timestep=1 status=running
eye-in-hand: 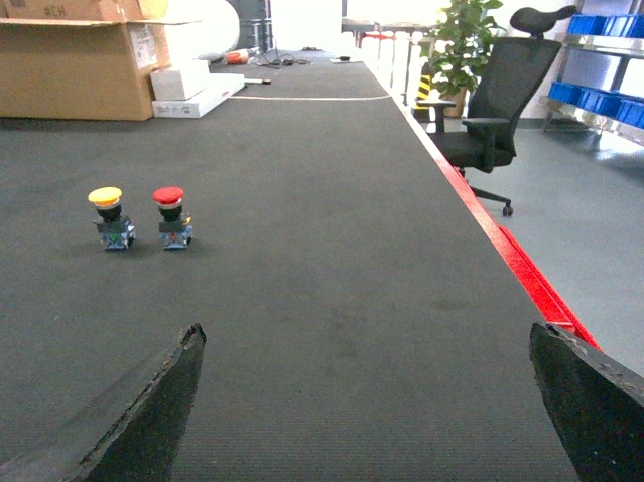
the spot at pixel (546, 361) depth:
9.2 cm.
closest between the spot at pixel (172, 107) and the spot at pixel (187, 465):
The spot at pixel (187, 465).
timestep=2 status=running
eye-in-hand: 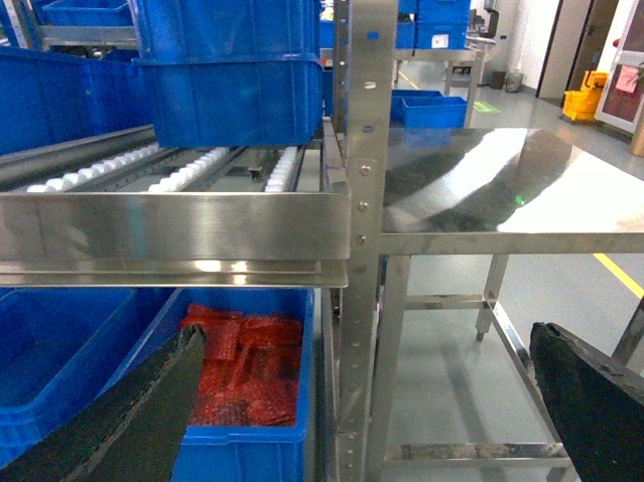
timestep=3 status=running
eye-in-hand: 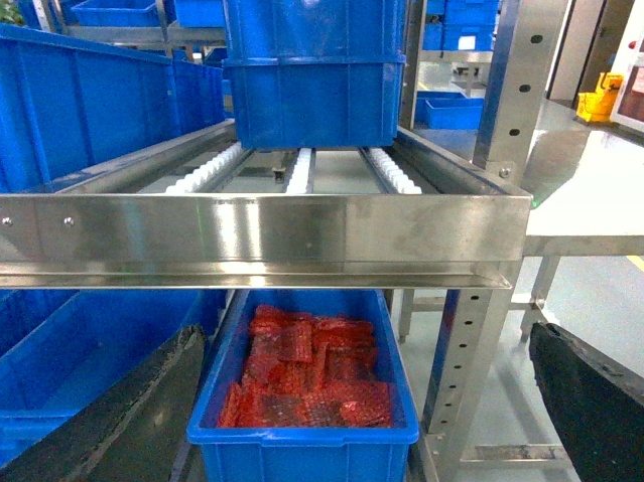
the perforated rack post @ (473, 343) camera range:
64.1 cm.
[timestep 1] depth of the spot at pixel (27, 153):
90.5 cm.
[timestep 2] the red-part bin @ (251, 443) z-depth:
60.1 cm.
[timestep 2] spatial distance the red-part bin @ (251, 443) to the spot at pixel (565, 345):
61.0 cm.
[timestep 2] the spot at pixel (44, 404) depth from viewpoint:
66.7 cm.
